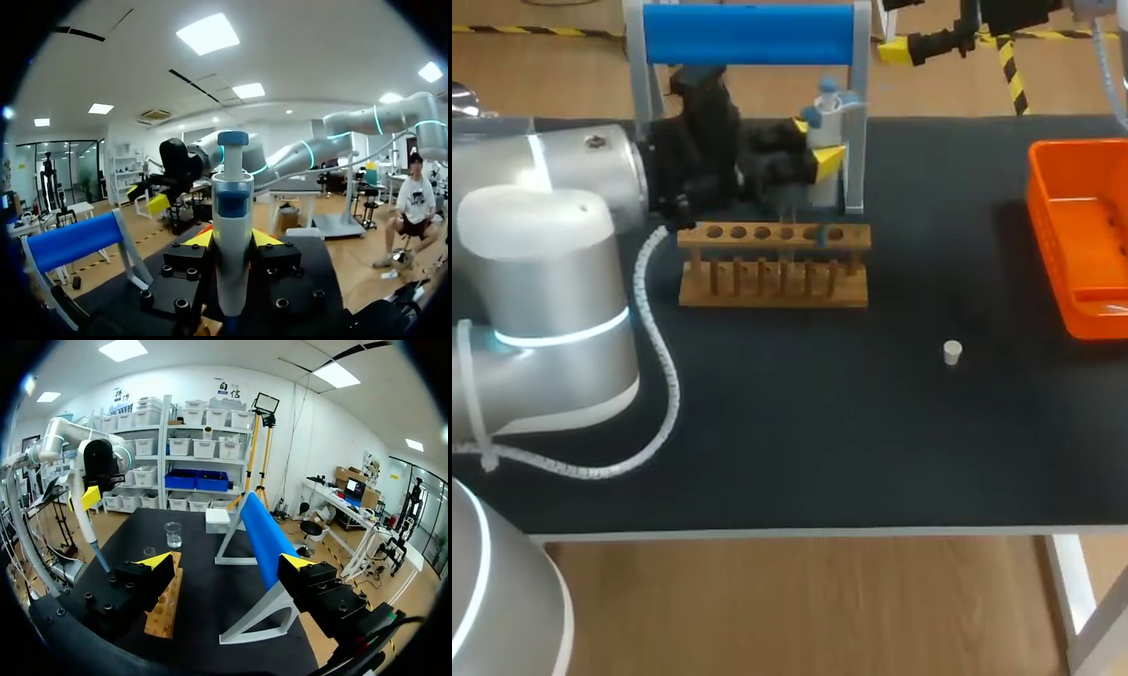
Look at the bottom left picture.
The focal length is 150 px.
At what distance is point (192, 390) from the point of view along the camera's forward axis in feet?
6.043

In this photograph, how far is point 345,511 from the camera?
4.434 feet

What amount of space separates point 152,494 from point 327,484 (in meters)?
2.751

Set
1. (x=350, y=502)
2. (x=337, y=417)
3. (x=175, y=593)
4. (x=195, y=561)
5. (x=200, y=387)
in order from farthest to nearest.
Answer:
(x=337, y=417), (x=200, y=387), (x=350, y=502), (x=195, y=561), (x=175, y=593)

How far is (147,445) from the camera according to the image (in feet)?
5.504

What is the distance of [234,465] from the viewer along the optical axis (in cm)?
241.6

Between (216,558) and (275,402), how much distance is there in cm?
177.2

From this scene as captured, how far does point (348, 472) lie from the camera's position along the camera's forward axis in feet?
7.256

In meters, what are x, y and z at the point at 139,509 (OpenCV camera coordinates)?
(-0.519, 0.037, 0.771)

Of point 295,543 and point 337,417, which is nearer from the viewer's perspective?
point 295,543

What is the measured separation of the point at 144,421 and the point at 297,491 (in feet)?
9.535

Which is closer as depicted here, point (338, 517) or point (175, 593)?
point (175, 593)

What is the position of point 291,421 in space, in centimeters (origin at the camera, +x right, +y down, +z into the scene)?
(114.9, -145.9, 216.0)

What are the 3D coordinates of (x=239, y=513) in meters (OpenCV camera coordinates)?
(0.034, 0.029, 0.414)

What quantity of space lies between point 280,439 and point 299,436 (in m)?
0.418

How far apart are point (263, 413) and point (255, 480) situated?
3.978 ft

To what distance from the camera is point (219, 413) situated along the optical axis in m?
1.632

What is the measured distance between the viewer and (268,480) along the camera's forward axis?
99.77 inches

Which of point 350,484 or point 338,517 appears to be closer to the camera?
point 350,484

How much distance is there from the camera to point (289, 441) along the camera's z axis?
230.2 centimetres

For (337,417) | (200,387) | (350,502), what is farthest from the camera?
(337,417)

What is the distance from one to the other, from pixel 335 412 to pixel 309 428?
3.076 feet

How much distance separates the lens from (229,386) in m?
1.866
